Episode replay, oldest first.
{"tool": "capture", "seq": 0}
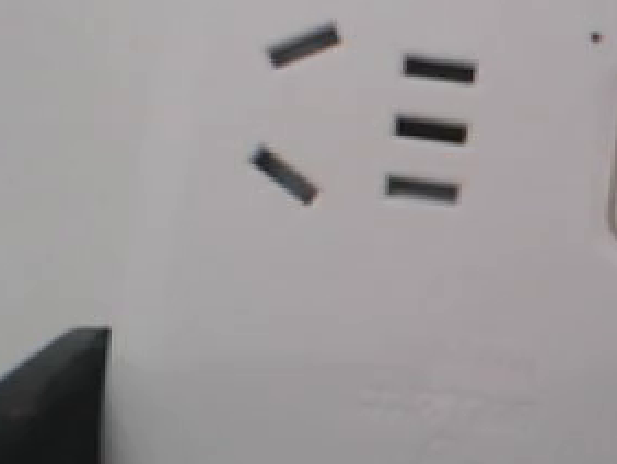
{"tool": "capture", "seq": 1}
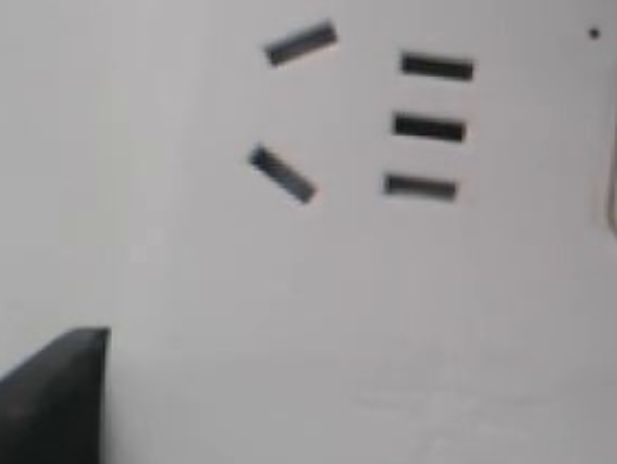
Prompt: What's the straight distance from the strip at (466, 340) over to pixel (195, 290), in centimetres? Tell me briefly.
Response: Roughly 2.8cm in a straight line.

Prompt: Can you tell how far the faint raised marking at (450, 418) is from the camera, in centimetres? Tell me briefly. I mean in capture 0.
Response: I'd say 10.9cm.

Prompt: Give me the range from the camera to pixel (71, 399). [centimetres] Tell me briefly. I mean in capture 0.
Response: Maybe 11.0cm.

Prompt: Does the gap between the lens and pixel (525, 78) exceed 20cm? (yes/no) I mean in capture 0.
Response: no

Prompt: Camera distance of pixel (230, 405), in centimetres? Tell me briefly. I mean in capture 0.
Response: That's 11.2cm.

